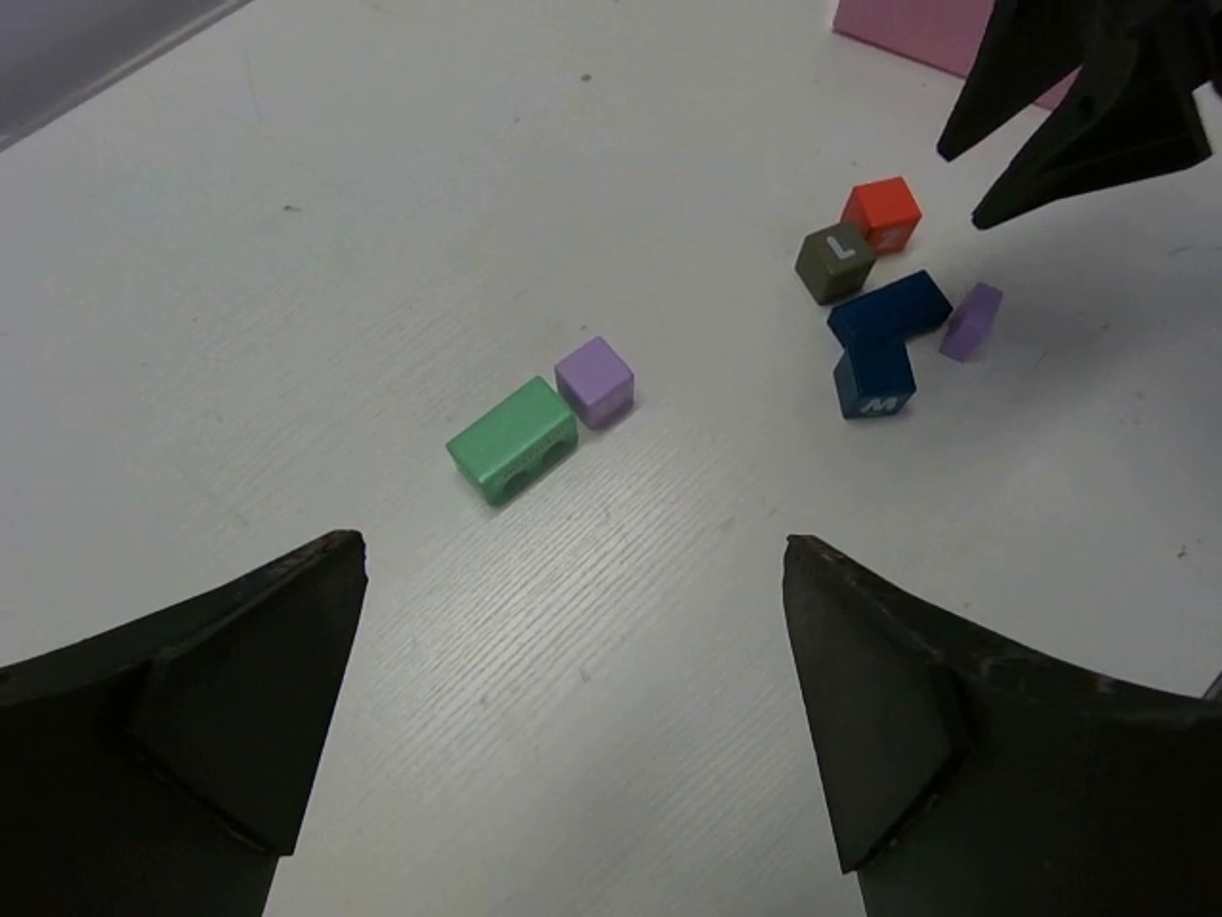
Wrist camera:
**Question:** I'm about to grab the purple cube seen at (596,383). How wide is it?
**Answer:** 3.3 cm

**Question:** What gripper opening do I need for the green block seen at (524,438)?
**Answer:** 6.0 cm

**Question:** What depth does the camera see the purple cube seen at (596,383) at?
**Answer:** 37.3 cm

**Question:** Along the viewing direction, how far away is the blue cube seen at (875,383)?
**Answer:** 37.2 cm

